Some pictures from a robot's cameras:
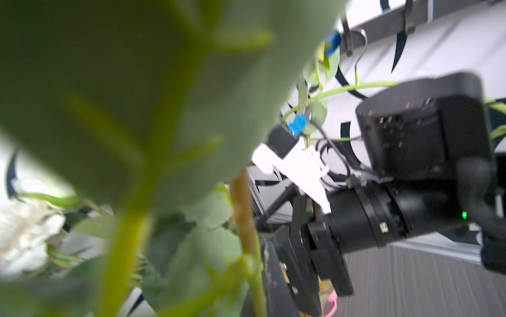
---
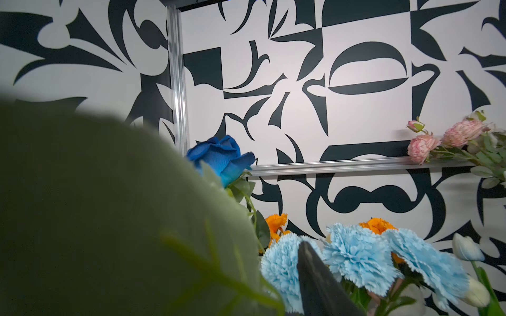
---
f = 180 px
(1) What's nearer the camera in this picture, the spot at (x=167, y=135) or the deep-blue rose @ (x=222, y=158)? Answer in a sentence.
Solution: Between the spot at (x=167, y=135) and the deep-blue rose @ (x=222, y=158), the one closer to the camera is the deep-blue rose @ (x=222, y=158).
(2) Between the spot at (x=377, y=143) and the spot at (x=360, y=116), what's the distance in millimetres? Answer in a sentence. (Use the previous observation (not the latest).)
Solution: Measured in 3D, the distance from the spot at (x=377, y=143) to the spot at (x=360, y=116) is 23 millimeters.
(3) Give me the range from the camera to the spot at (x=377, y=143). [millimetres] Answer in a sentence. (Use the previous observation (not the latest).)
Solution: Along the camera's viewing axis, the spot at (x=377, y=143) is 133 millimeters out.
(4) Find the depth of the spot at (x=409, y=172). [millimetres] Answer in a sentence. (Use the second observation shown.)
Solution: From the lens, the spot at (x=409, y=172) is about 514 millimeters away.
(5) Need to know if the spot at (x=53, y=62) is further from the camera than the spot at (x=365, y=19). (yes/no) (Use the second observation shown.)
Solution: No.
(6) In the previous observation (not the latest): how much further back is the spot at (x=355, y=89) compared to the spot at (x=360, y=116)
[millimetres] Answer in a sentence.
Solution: The spot at (x=355, y=89) sits deeper in the scene than the spot at (x=360, y=116), by 220 millimeters.
